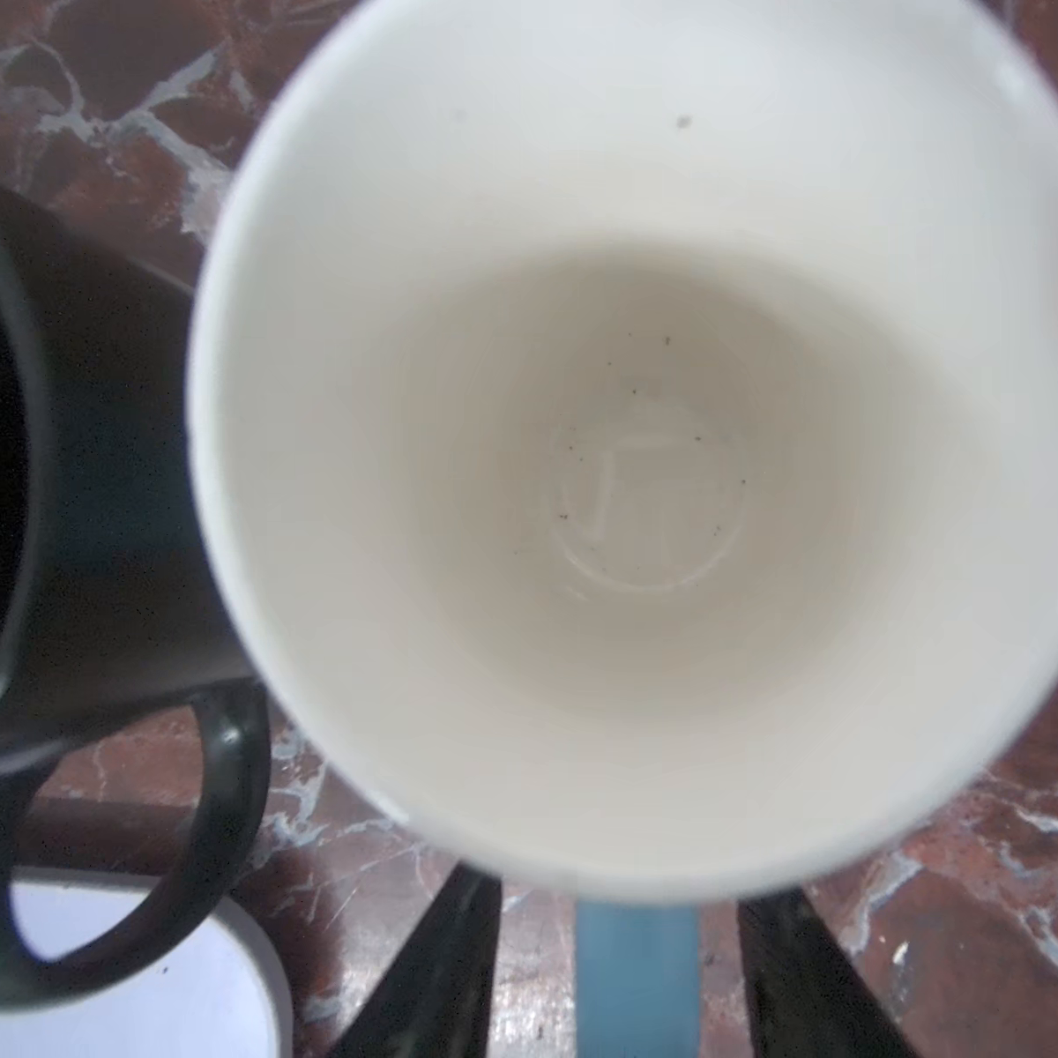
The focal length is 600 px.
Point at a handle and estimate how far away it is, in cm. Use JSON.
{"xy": [636, 980], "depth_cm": 6.6}
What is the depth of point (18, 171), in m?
0.166
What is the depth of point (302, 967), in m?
0.160
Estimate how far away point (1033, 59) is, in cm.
15.0
